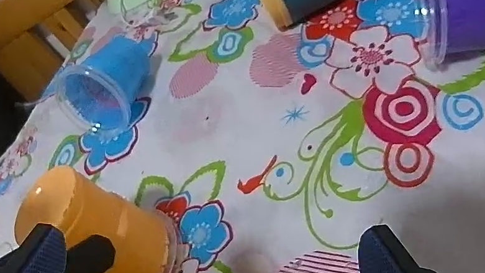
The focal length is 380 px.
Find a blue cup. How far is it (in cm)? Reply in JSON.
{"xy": [115, 74], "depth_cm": 32.4}
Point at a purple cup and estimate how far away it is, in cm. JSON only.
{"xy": [478, 1], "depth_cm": 15.8}
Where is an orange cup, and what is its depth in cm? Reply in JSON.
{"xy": [64, 201], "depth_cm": 17.7}
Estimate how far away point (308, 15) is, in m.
0.30
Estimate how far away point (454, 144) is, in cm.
17.1
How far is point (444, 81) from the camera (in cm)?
19.8
